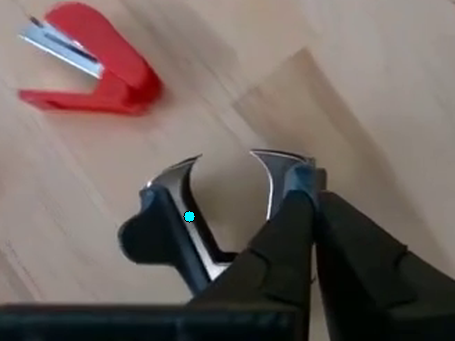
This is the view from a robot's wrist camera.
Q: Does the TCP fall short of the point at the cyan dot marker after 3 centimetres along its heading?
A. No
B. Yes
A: A
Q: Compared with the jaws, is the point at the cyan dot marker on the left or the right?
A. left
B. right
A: A
